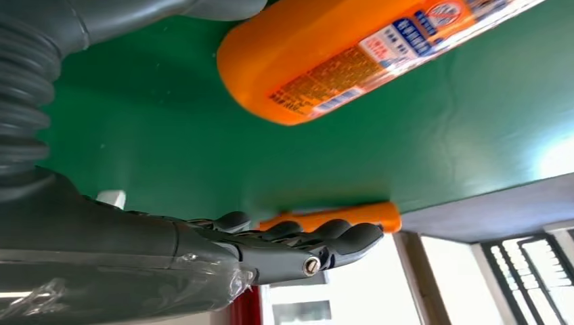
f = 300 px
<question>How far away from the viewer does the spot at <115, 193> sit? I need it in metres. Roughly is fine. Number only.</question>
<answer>0.37</answer>
